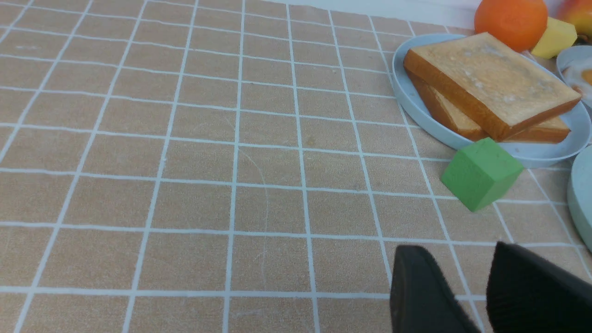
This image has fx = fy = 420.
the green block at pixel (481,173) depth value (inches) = 11.3
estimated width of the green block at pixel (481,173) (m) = 0.047
